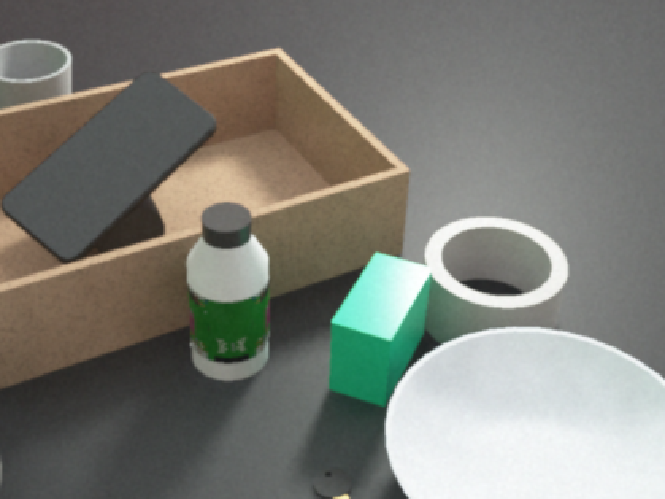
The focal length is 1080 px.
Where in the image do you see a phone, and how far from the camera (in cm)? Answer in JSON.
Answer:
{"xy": [108, 167], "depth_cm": 73.8}

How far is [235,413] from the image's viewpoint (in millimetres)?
673

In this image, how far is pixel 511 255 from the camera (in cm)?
76.6

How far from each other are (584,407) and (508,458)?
6.4 cm

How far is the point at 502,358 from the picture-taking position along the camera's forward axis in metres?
0.683

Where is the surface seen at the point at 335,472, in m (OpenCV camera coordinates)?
(0.002, 0.131, 0.635)

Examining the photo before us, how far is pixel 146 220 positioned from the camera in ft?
2.453

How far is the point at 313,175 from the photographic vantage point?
877 mm

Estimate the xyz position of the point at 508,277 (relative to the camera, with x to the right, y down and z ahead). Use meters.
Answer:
(0.128, 0.020, 0.778)

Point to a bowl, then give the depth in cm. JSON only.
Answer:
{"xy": [549, 453], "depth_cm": 65.0}

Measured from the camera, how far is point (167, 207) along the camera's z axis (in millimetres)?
835

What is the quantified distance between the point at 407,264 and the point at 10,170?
0.323m

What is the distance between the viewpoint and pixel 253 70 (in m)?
0.885

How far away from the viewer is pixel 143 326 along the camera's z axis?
2.346ft
